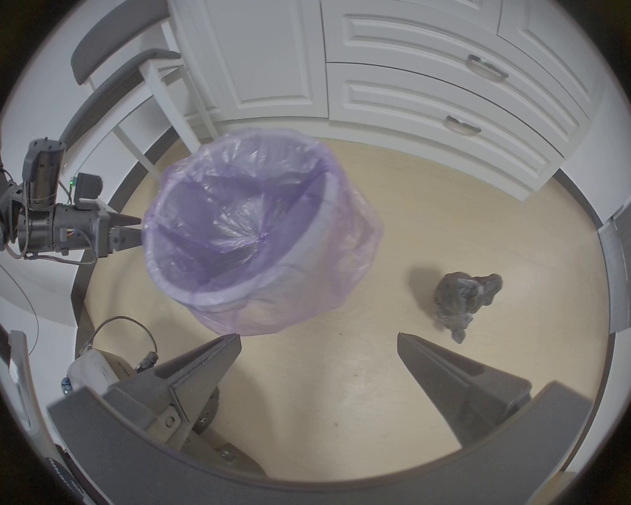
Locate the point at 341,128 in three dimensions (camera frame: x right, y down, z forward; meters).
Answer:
(0.087, -0.418, 0.491)

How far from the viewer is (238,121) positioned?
21.89 inches

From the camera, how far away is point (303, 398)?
0.879 ft

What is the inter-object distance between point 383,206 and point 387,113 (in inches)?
11.14

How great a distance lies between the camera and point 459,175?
0.436 m

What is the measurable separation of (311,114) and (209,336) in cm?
69.6

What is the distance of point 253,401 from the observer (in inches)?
10.54

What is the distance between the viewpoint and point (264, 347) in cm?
31.3

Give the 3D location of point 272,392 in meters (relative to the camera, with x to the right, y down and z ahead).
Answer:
(-0.085, 0.277, 0.276)

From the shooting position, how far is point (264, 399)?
10.60 inches

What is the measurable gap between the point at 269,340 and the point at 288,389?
4.16 inches

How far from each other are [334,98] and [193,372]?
0.616 metres

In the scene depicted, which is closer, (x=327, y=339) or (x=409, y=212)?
(x=327, y=339)

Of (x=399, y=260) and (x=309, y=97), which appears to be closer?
(x=399, y=260)

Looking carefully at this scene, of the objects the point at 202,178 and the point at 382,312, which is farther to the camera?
the point at 382,312

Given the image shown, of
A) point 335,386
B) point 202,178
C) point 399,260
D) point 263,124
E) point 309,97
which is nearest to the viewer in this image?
point 202,178

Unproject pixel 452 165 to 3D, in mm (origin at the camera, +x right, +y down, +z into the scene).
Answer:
(465, -297, 443)

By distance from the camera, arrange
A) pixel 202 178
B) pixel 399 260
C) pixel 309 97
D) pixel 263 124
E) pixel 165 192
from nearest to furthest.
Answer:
pixel 165 192 → pixel 202 178 → pixel 399 260 → pixel 309 97 → pixel 263 124

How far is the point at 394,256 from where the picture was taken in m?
0.363

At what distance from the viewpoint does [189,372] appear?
0.145ft

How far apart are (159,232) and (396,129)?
2.005 feet

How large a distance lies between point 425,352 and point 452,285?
19.9cm

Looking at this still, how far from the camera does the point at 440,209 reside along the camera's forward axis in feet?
1.300
